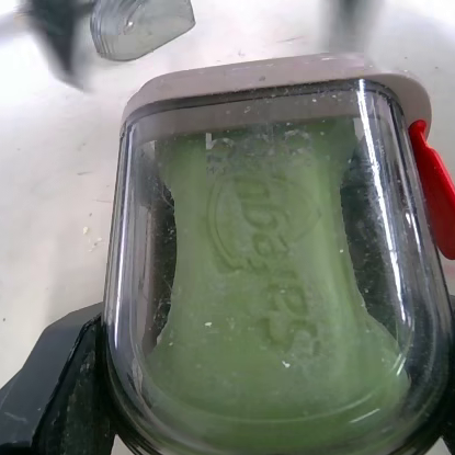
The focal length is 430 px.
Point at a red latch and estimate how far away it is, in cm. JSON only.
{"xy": [448, 216], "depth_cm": 10.0}
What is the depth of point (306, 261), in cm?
7.7
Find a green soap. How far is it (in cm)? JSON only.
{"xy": [271, 361], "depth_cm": 7.0}
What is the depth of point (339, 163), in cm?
8.4
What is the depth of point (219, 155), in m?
0.088
